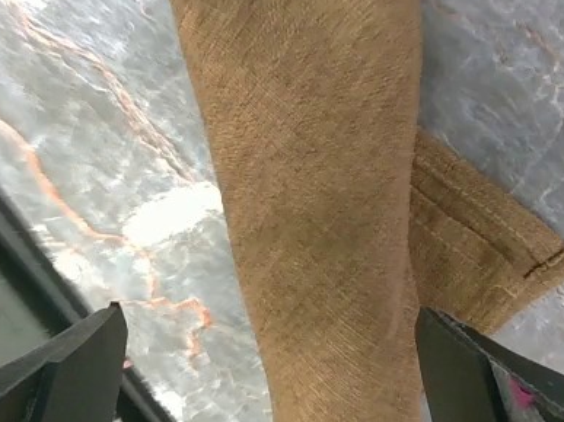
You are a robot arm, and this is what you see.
1. Tell me the distance from the camera to the point at (29,162).
~20.0 centimeters
2. Tell me the distance from the camera to the point at (398,251).
~15.5 centimeters
3. Tell me the distance from the camera to the point at (423,297).
~20.3 centimeters
4. Tell me the distance from the camera to the point at (309,34).
~13.7 centimeters
5. Tell me the distance from the camera to the point at (6,419).
~8.2 centimeters
6. Tell me the distance from the camera to the point at (161,412).
~24.1 centimeters
7. What's the depth of the point at (490,172) in this frame?
~18.5 centimeters
8. how far between the point at (490,172) and the point at (309,34)
~8.3 centimeters
